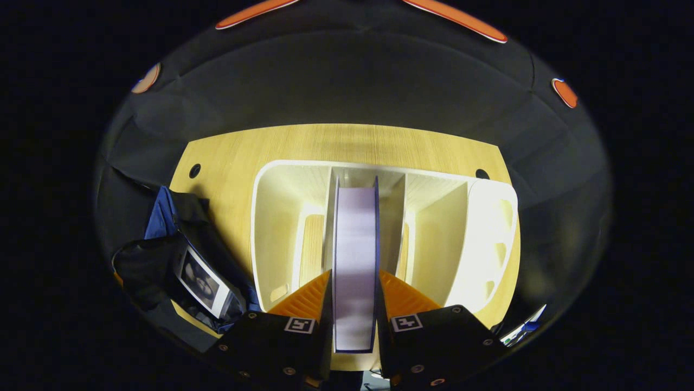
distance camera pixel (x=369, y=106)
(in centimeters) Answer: 32.1 centimeters.
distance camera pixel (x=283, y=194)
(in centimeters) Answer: 25.0 centimeters.
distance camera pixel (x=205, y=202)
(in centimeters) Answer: 34.8 centimeters.
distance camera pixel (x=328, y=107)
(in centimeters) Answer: 33.0 centimeters.
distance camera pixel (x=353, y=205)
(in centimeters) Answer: 14.2 centimeters.
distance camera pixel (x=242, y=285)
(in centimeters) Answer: 27.0 centimeters.
